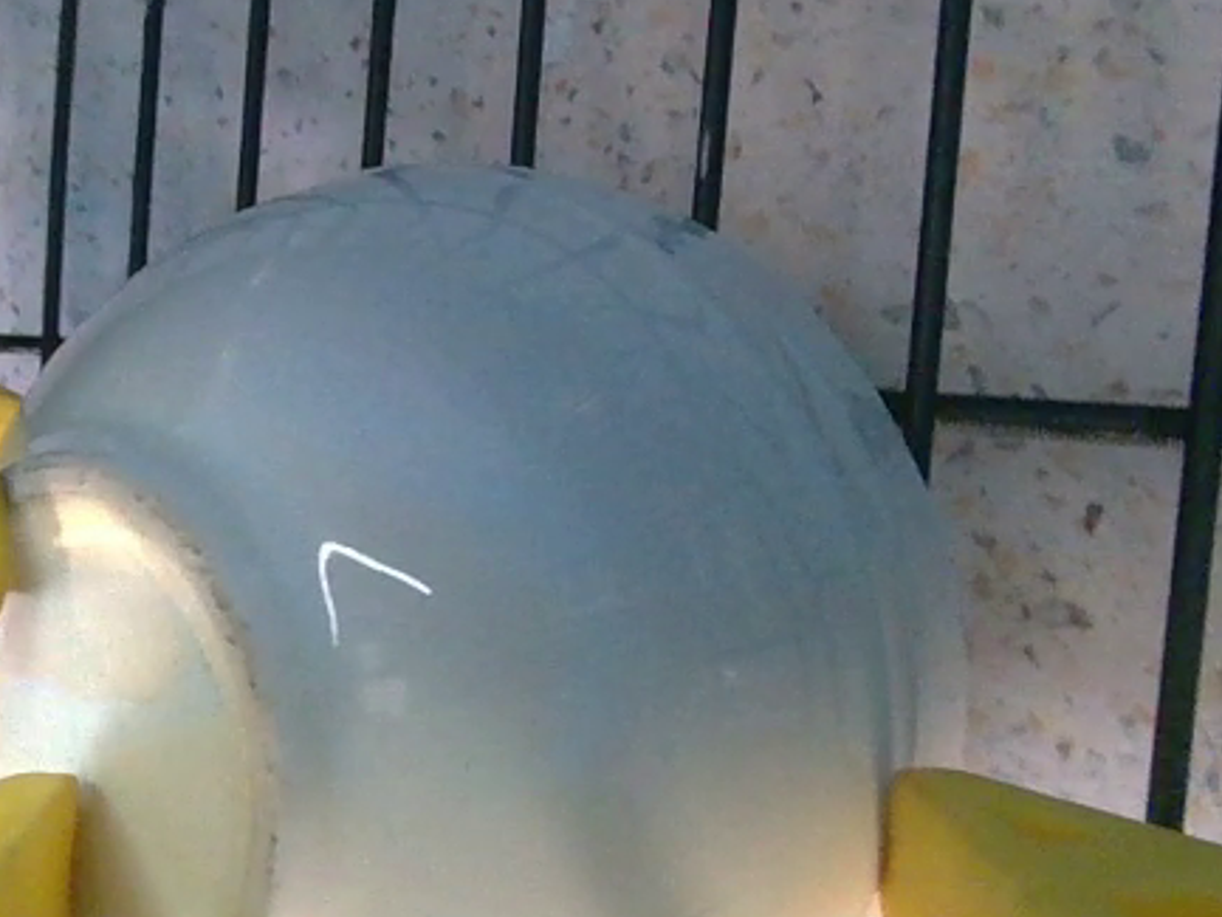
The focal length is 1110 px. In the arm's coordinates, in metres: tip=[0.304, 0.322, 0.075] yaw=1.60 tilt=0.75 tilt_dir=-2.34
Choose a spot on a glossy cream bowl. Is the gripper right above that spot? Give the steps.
Glossy cream bowl: pixel (481, 636)
Where the gripper would land: (491, 833)
Error right in the image: about 0.008 m
Error up in the image: about 0.018 m
Image right, in the arm's axes = (cos(yaw), sin(yaw)) = (cos(1.60), sin(1.60)) = (-0.029, 1.000)
Image up, in the arm's axes = (-sin(yaw), cos(yaw)) = (-1.000, -0.029)
Move = error right * image right + error up * image up = 0.008 * (-0.029, 1.000) + 0.018 * (-1.000, -0.029) = (-0.018, 0.007) m
New position = tip + move = (0.304, 0.322) + (-0.018, 0.007) = (0.286, 0.329) m
Distance to move = sqrt((-0.018)^2 + 0.007^2) = 0.019 m
Lined up (within 0.02 m)? 0.019 < 0.02, so yes
